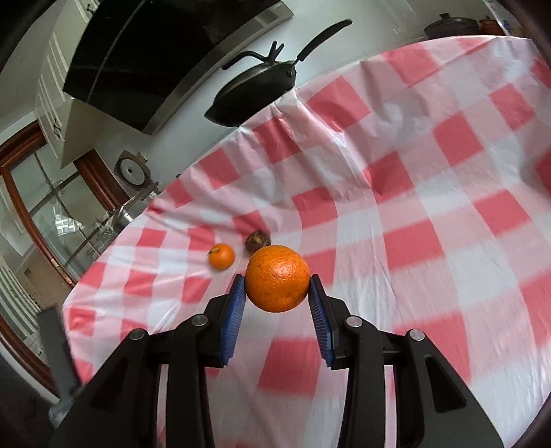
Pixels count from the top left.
In the real world, how wide is the tangerine located at 222,256?
A) 1.3cm B) 2.4cm C) 0.7cm D) 4.4cm
D
How far off is the tangerine located at 222,256 from whoever took this picture?
A) 34.1cm B) 23.9cm
A
What is the direct line distance between the tangerine located at 222,256 and the brown fruit located at 257,240?
A) 11.4cm B) 19.1cm C) 6.8cm
C
